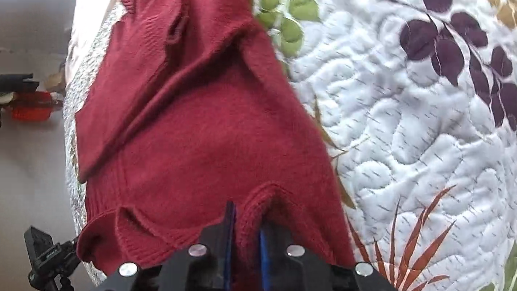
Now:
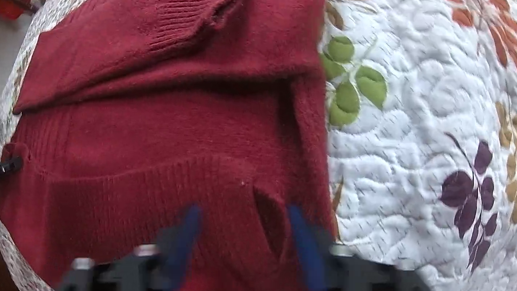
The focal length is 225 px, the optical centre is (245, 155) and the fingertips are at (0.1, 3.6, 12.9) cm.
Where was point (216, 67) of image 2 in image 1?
[190, 67]
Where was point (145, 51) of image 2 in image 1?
[146, 84]
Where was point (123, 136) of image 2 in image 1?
[157, 149]
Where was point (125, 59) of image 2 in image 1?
[136, 96]
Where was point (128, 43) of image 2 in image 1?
[134, 85]
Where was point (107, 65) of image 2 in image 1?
[128, 107]
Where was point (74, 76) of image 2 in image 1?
[111, 128]
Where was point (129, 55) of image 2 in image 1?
[138, 93]
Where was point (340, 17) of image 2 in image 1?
out of view
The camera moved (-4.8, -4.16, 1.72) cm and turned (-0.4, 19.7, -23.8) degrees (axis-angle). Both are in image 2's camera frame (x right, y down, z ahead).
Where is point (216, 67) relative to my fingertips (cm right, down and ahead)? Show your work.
Same point in image 1: (190, 67)
Lens distortion: small
Without the rotation = (190, 67) rotated by (0.4, -19.7, 23.8) degrees = (148, 20)
Parallax in x = 148 - 216 = -68 px
Pixels from centre = 148 - 245 = -97 px
Depth = (focal length * move right - pixels from centre * move ahead) / parallax = (225 * (-4.8) - (-97) * 1.72) / (-68) = (-1080 - (-166.84)) / (-68) = -913.16 / (-68) = 13.4 cm
Right of the camera: about -1.8 cm
Down from the camera: about -5.5 cm
Offset = (right, down, depth) - fingertips = (-1.8, -5.5, 13.4) - (0.1, 3.6, 12.9) = (-1.9, -9.1, 0.5) cm
Would the fingertips close on that exact spot? no
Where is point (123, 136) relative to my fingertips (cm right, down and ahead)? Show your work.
Same point in image 1: (157, 149)
Lens distortion: too large to triangulate
Depth: about 15.6 cm
Right of the camera: about -9.5 cm
Down from the camera: about -1.4 cm
Offset = (right, down, depth) - fingertips = (-9.5, -1.4, 15.6) - (0.1, 3.6, 12.9) = (-9.6, -5.0, 2.7) cm
Would the fingertips close on that exact spot? no
